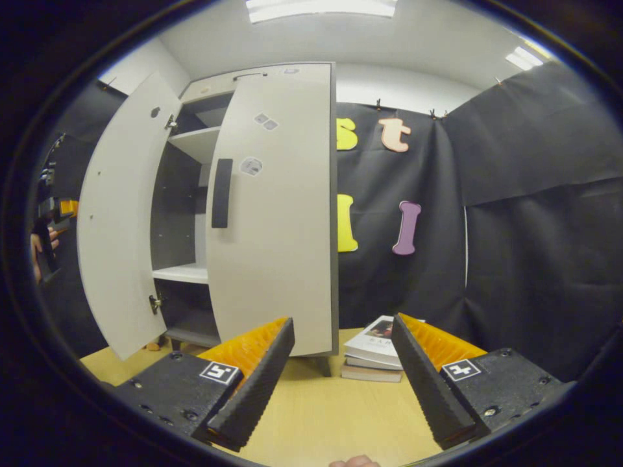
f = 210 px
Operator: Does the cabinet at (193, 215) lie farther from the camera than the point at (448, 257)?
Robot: no
